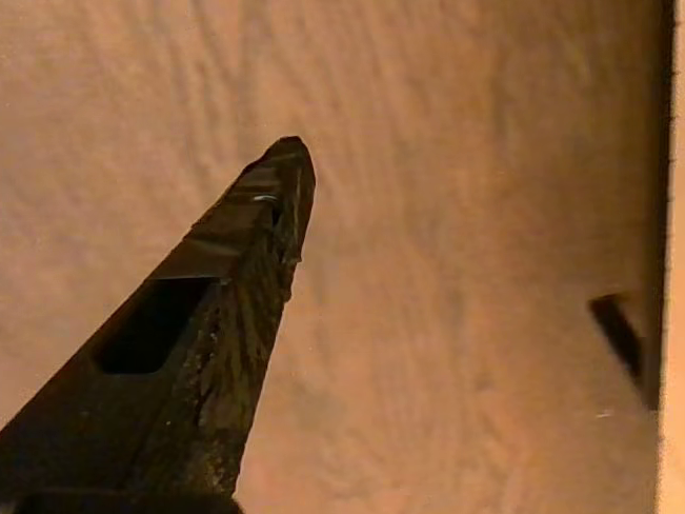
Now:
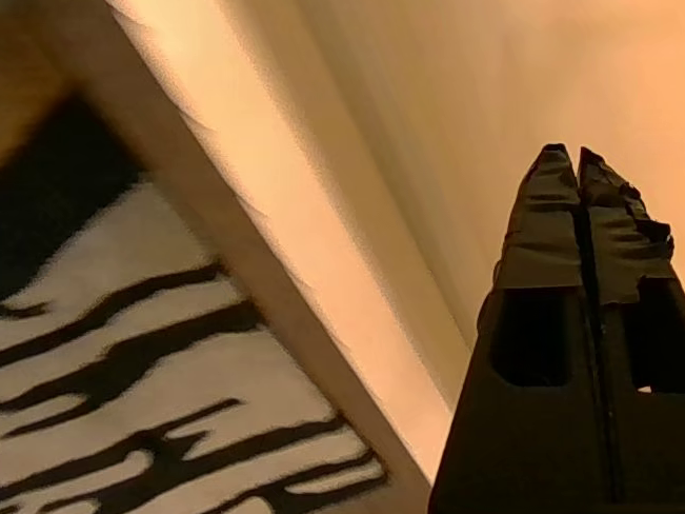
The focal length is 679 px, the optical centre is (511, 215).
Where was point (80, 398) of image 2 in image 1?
out of view
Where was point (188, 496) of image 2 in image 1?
out of view
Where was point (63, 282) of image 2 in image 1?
out of view
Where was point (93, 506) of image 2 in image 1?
out of view
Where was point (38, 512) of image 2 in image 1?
out of view
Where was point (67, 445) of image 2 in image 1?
out of view
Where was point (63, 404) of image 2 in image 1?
out of view
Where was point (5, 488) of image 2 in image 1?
out of view
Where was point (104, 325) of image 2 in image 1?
out of view
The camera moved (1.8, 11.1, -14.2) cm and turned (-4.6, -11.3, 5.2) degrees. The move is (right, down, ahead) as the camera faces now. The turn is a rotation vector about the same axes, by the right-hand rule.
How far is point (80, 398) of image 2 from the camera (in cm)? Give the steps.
Match in image 1: out of view, so can't triangulate
Depth ≈ 63.2 cm
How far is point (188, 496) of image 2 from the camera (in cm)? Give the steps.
Match in image 1: out of view, so can't triangulate
Depth ≈ 74.8 cm
